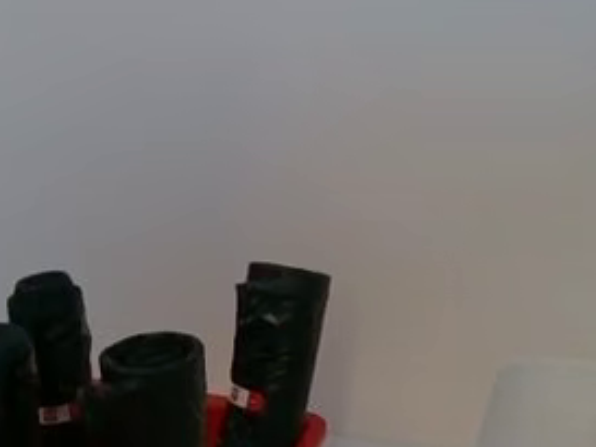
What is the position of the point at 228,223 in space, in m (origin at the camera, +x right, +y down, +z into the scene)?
(-0.048, 0.001, 0.593)

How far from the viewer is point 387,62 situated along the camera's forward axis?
1.720ft

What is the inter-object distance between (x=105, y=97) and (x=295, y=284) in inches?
8.54

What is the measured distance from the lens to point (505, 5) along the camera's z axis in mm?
493

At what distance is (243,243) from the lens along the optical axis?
0.594 m

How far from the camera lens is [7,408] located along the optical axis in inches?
14.86

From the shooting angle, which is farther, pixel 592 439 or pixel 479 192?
pixel 479 192

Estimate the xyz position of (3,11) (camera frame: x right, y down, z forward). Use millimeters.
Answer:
(-202, -145, 593)

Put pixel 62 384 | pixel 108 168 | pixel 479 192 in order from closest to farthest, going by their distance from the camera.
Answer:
pixel 62 384, pixel 479 192, pixel 108 168

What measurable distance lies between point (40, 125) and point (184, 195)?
117 millimetres

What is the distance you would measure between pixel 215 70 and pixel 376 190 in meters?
0.130

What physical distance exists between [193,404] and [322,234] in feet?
0.717

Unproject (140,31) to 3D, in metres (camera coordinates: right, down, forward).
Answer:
(-0.103, -0.125, 0.569)

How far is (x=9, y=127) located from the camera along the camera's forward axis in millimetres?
621

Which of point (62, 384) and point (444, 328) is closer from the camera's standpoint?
point (62, 384)

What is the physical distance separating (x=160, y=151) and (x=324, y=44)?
0.452ft

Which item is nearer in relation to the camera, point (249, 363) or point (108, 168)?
point (249, 363)

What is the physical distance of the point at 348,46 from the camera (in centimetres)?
52.9

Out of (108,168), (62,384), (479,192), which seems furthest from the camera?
(108,168)

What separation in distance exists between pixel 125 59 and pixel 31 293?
0.643 ft

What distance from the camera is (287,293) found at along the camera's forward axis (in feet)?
1.519

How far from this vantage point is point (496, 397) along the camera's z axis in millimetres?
453

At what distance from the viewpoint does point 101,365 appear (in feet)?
1.218
